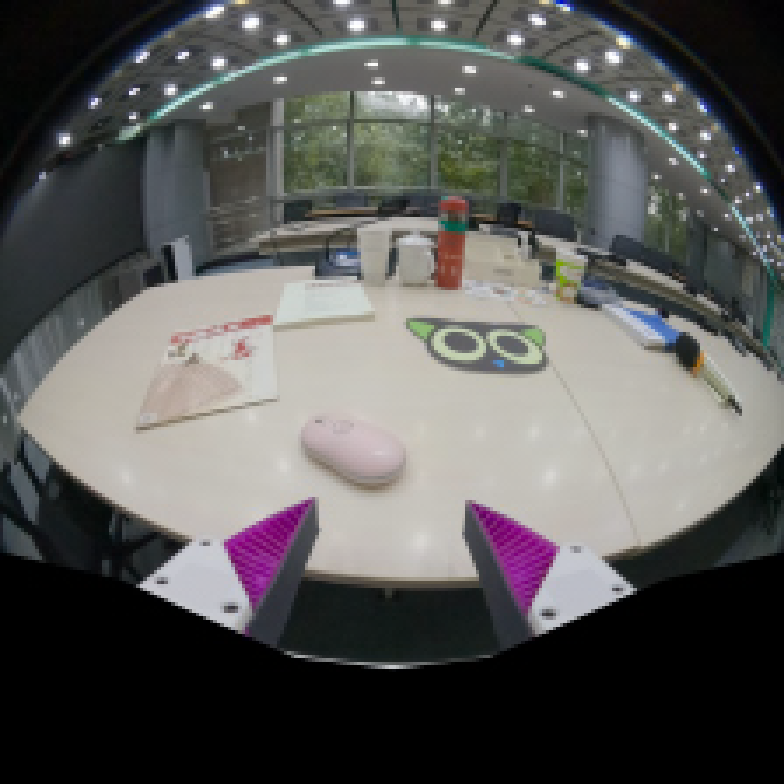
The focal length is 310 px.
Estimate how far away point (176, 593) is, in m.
0.057
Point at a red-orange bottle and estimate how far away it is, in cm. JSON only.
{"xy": [453, 211], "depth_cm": 58.0}
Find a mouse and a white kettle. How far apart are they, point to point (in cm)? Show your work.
Mouse: at (362, 453), depth ≈ 25.2 cm
White kettle: at (414, 250), depth ≈ 63.0 cm
Gap in the image plane ≈ 37.2 cm
Depth gap = 63.0 - 25.2 = 37.8 cm
Straight-line distance = sqrt(gap in the image plane^2 + depth gap^2) = sqrt(37.2^2 + 37.8^2) = 53.0 cm
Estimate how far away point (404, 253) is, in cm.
64.1
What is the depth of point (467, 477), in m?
0.265
